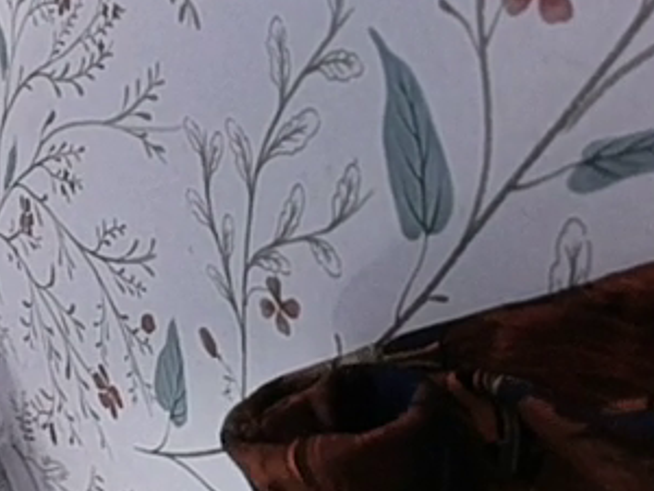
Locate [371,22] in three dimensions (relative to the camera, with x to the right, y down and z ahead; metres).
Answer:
(0.007, -0.037, 0.120)

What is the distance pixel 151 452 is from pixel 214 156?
0.107 metres

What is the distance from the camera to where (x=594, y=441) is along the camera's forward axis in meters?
0.080

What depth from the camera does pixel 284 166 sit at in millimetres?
145

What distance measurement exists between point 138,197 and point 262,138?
0.192 feet

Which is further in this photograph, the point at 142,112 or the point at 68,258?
the point at 68,258

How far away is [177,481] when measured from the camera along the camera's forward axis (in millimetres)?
212

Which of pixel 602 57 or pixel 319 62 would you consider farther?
pixel 319 62

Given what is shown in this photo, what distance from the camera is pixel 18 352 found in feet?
1.022

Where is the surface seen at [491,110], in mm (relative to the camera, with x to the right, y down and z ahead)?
(24, -20, 106)

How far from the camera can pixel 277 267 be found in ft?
0.501

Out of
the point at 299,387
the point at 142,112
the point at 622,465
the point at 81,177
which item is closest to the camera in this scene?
the point at 622,465

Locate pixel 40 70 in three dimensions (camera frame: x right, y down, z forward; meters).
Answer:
(-0.098, -0.056, 0.235)

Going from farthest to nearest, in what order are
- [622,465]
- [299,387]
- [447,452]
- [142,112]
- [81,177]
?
[81,177], [142,112], [299,387], [447,452], [622,465]

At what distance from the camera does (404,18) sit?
0.115 metres

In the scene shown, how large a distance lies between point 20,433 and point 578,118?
12.86 inches

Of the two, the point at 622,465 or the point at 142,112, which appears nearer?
the point at 622,465

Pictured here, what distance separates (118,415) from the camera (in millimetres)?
234

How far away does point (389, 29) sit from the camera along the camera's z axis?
0.118 metres

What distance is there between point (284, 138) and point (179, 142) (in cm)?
4.0

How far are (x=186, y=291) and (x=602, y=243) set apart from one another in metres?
0.113

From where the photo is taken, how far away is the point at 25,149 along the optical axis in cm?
25.6

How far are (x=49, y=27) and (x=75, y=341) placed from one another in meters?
0.106
